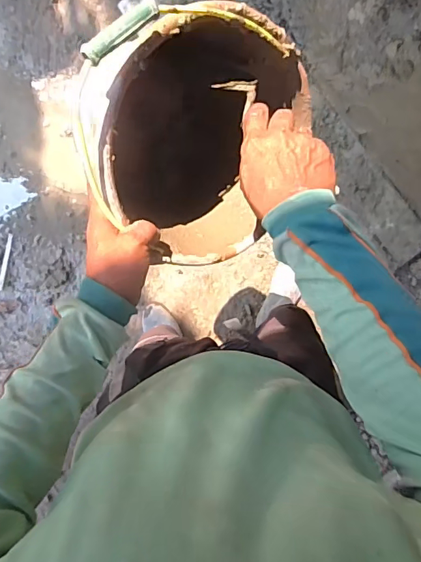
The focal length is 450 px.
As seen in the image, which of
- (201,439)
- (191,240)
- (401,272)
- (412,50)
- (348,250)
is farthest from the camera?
(401,272)

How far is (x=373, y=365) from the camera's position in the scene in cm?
38.3

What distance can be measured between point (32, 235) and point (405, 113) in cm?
115.7

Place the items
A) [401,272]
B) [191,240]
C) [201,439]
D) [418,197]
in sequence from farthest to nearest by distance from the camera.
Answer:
[401,272], [418,197], [191,240], [201,439]

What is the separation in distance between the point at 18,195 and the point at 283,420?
4.245 feet

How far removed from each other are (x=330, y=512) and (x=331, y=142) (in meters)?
1.294

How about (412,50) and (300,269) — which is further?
(412,50)

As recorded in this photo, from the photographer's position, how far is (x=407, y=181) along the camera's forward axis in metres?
1.351

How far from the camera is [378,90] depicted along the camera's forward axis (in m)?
1.179

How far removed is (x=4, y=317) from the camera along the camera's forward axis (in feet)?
4.819

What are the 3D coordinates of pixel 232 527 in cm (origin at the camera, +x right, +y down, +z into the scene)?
(1.3, 14.6, 27.2)

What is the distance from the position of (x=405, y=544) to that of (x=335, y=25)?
1202 mm

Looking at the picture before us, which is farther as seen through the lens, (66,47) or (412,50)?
(66,47)

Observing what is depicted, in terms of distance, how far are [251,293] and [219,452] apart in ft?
3.731

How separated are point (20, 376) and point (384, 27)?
104.2cm

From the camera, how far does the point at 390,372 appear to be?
37.1 cm

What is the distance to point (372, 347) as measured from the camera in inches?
15.07

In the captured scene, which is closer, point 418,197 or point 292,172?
point 292,172

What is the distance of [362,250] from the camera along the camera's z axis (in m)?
0.410

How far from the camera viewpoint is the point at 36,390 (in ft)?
1.320

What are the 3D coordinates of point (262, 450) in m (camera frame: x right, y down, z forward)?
(0.040, 0.129, 0.347)

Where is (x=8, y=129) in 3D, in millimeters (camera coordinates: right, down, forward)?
(-646, -486, 1432)

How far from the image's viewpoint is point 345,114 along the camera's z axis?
53.39 inches
